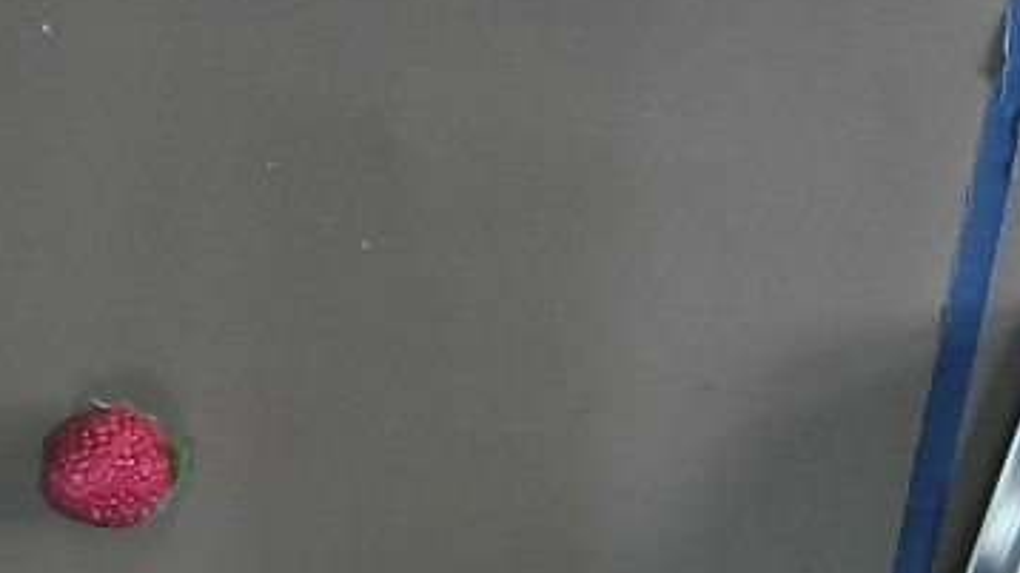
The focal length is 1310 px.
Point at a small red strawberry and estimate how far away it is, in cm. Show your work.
Position in the image: (118, 468)
Edges: (63, 515), (149, 420)
Apparent span = √((149 - 63)² + (515 - 420)²) = 128 px
Physical span ≈ 3.1 cm
Depth = focal length · physical span / apparent span = 1310 · 3.1 / 128 = 31.7 cm
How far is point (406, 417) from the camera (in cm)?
35.1
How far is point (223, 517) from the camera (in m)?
0.355
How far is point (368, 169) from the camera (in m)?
0.345
